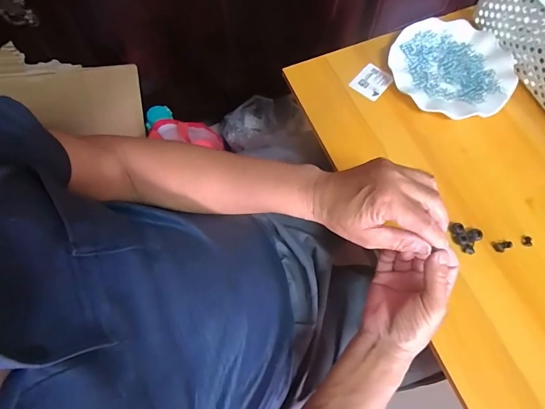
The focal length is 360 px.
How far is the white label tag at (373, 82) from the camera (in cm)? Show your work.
Endpoints: (382, 70), (360, 94)
Real size ~ 5.2 cm
Size in pixels = sqrt((382 - 360)**2 + (94 - 70)**2) = 33 px
Distance from the camera = focal length * real size / size in pixels = 360 * 5.2 / 33 = 56.7 cm
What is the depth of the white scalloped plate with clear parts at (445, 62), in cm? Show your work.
Endpoints: (387, 63), (515, 63)
Real size ~ 19.8 cm
Size in pixels = 515 - 387 = 128 px
Distance from the camera = focal length * real size / size in pixels = 360 * 19.8 / 128 = 55.7 cm
